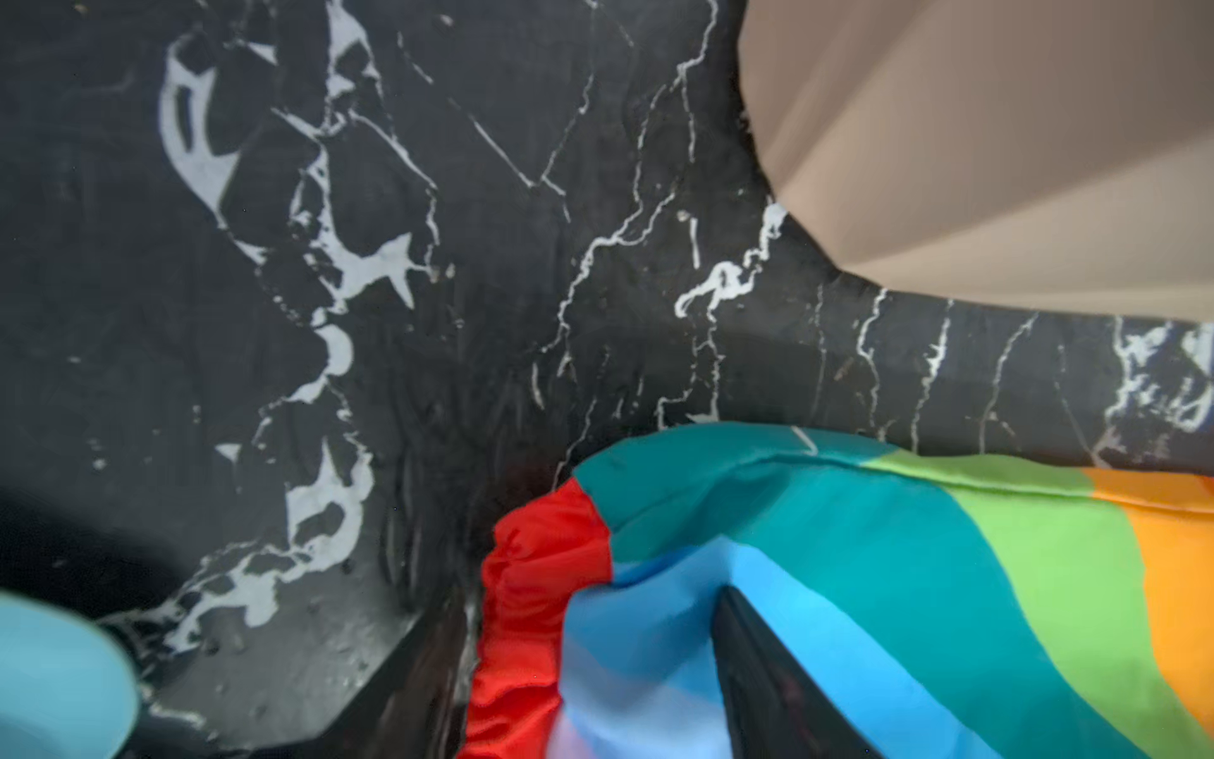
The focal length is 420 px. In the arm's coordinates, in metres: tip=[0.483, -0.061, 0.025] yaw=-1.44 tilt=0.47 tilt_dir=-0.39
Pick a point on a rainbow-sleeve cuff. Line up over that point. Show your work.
Rainbow-sleeve cuff: at (532, 591)
Spot straight below the gripper: (584, 581)
Offset right in the picture ≈ -0.015 m
Offset up in the picture ≈ 0.012 m, ignoring height (the point only appears below the landing spot because of the viewpoint)
Picture right, in the arm's axes = (cos(yaw), sin(yaw)) = (cos(-1.44), sin(-1.44)) = (0.130, -0.991)
Picture up, in the arm's axes = (-sin(yaw), cos(yaw)) = (0.991, 0.130)
Move = offset right × picture right + offset up × picture up = -0.015 × (0.130, -0.991) + 0.012 × (0.991, 0.130) = (0.010, 0.016) m
New position = tip + move = (0.483, -0.061) + (0.010, 0.016) = (0.493, -0.045) m
Distance to move = √(0.010² + 0.016²) = 0.019 m
Already lined up (within 0.02 m)? 0.019 < 0.02, so yes
